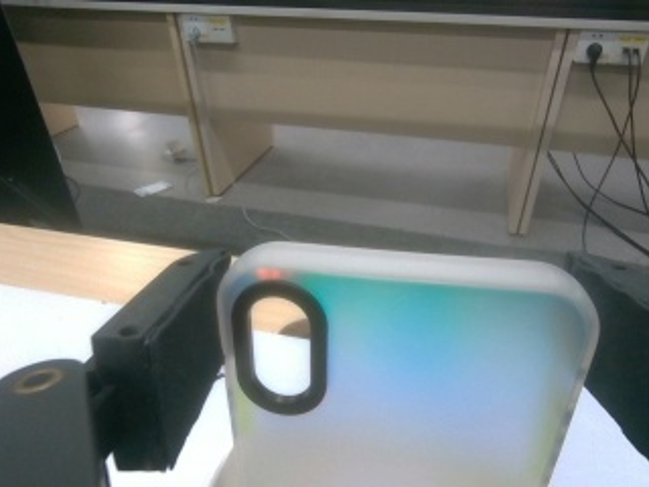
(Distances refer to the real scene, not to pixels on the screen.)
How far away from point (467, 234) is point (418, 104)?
1.601 ft

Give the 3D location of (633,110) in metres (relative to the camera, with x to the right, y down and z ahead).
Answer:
(0.885, -0.381, 1.198)

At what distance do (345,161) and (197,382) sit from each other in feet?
6.723

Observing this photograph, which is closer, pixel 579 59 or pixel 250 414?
pixel 250 414

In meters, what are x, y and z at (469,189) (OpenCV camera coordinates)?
(0.616, -0.228, 1.834)

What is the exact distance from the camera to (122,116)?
2.640 metres

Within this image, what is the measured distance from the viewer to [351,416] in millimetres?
79

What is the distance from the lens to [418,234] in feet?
5.131

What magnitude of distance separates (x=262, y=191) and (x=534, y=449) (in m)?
1.812

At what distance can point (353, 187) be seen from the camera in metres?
1.864

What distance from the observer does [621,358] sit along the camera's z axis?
0.075m

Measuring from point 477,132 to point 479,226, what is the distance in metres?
0.354

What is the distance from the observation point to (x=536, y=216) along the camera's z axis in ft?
5.382

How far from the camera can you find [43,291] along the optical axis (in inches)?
14.75

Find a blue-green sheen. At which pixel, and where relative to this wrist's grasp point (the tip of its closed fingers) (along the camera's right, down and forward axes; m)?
(410, 374), offset (-0.001, 0.016, -0.037)

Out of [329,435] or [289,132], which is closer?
[329,435]

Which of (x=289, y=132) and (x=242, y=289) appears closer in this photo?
(x=242, y=289)

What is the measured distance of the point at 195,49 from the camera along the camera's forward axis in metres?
1.503
